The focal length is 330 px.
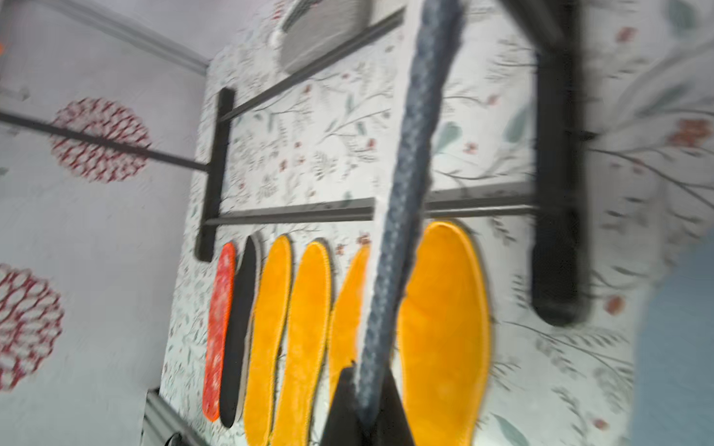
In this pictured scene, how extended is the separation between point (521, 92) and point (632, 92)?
66 millimetres

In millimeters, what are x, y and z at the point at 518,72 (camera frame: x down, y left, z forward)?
(-106, -123, 236)

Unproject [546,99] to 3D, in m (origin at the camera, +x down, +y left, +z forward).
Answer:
(-0.073, -0.121, 0.199)

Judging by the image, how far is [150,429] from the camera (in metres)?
0.699

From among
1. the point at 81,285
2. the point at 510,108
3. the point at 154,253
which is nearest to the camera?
the point at 510,108

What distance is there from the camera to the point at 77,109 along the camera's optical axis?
68.8 centimetres

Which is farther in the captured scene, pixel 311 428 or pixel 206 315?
pixel 206 315

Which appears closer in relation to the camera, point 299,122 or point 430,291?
point 430,291

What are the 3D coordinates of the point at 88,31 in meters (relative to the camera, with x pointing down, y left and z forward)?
(-0.391, 0.586, 0.704)

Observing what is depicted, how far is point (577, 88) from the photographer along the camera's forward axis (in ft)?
0.639

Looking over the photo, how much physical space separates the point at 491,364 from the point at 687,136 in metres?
0.170

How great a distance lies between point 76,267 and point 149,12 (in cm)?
52.6

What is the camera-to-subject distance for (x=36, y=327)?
636 mm

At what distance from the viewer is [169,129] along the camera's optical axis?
2.654ft

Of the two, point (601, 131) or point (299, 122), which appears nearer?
point (601, 131)

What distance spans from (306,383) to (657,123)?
0.351 meters

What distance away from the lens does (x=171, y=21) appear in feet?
2.380

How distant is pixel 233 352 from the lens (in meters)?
0.473

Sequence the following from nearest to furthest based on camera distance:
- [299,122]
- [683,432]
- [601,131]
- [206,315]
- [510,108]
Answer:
[683,432], [601,131], [510,108], [299,122], [206,315]

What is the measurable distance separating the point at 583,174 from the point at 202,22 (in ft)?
2.718

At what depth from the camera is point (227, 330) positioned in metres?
0.499

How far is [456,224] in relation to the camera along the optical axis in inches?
10.21

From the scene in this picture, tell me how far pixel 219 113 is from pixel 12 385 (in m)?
0.581
